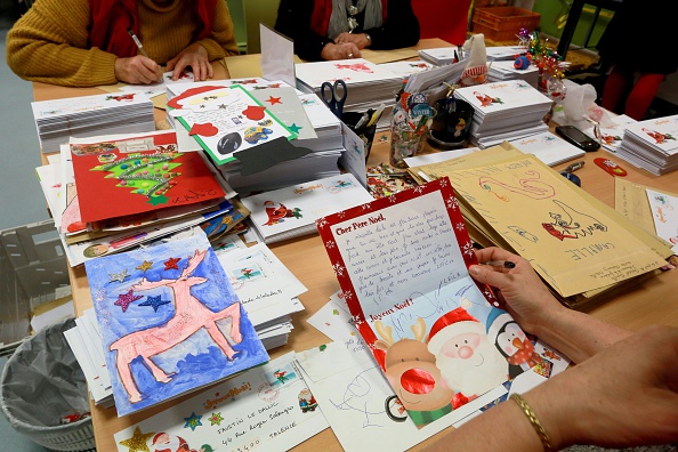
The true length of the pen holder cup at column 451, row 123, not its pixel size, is 0.09 meters.
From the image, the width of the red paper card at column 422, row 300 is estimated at 0.15 meters.
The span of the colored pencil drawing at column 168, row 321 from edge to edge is 0.15 meters.
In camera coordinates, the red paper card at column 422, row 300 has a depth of 0.64 meters.
